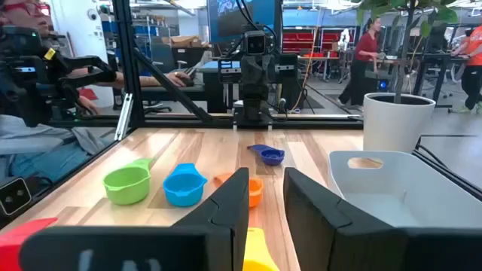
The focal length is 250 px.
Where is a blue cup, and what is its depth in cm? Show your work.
Position in the image: (184, 183)
Edges: (169, 202), (198, 173)
Size in the image = √((198 − 169)² + (202 − 173)²) = 41 px
Actual size ≈ 7.0 cm
Depth = focal length × actual size / size in the image = 250 × 7.0 / 41 = 42.7 cm
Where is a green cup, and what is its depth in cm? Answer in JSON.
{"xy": [126, 181], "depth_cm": 42.1}
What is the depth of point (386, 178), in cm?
41.4
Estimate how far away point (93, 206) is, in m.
0.385
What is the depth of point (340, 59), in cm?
406.8
